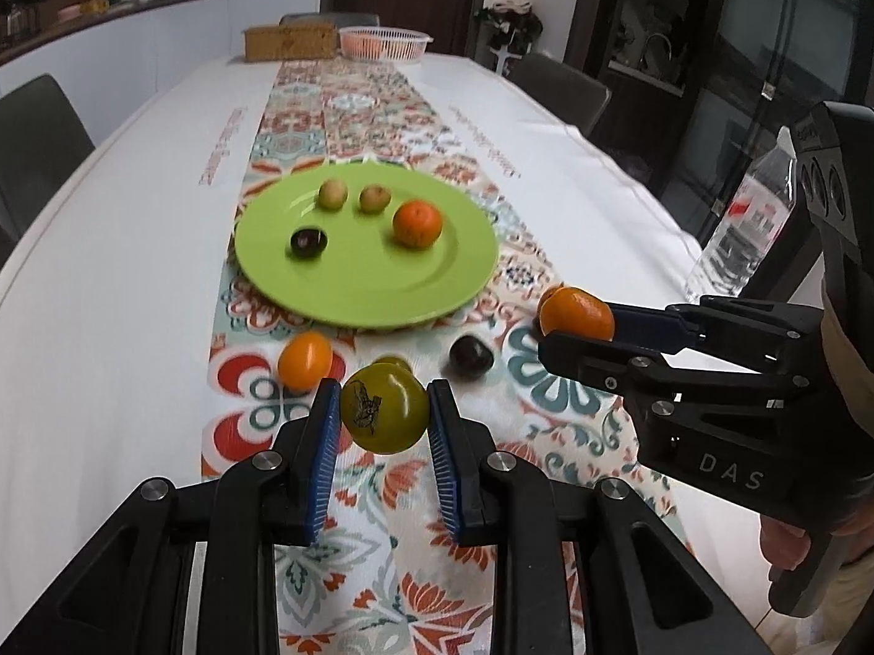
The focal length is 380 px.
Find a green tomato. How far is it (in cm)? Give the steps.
Pixel: (385, 409)
Edges: (348, 429), (423, 386)
Span in the image = √((423 − 348)² + (429 − 386)²) = 86 px
Actual span ≈ 2.6 cm
Depth = focal length × actual span / span in the image = 380 × 2.6 / 86 = 11.5 cm
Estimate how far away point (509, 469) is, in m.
0.074
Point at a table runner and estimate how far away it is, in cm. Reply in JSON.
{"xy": [370, 573], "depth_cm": 15.1}
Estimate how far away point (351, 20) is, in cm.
106.1
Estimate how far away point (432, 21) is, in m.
1.945
